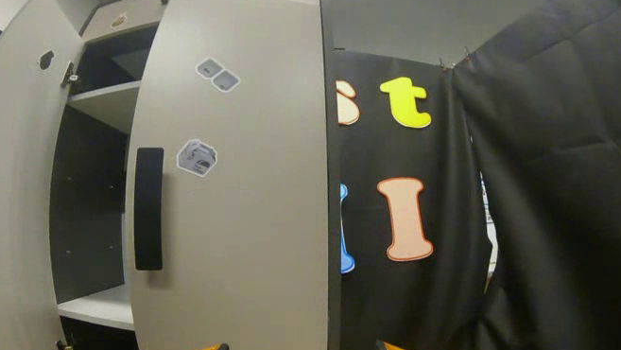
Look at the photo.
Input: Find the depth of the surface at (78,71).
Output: 19.9 inches
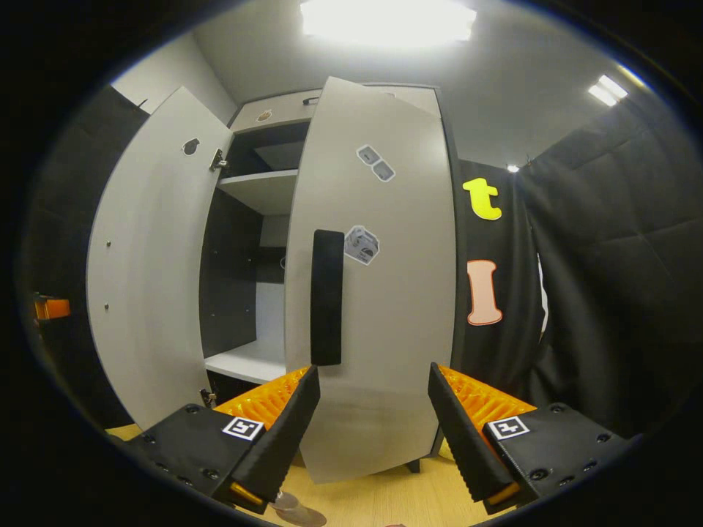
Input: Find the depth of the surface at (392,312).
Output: 13.1 inches
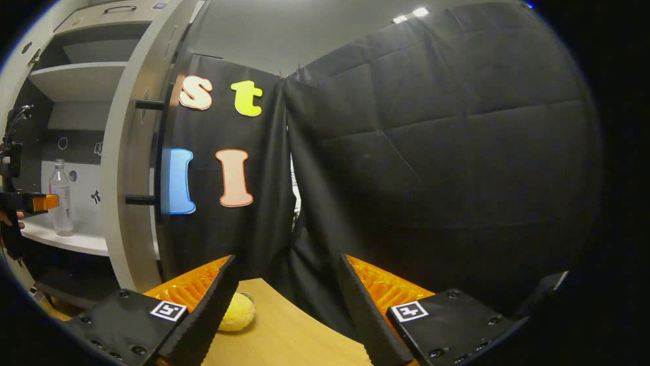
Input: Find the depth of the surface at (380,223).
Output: 28.4 inches
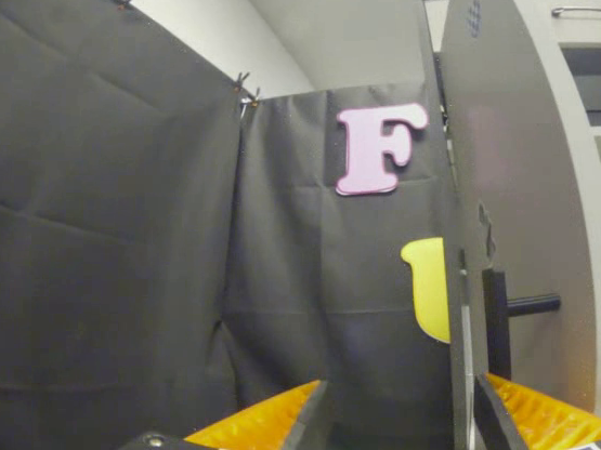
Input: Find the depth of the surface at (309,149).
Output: 42.9 inches
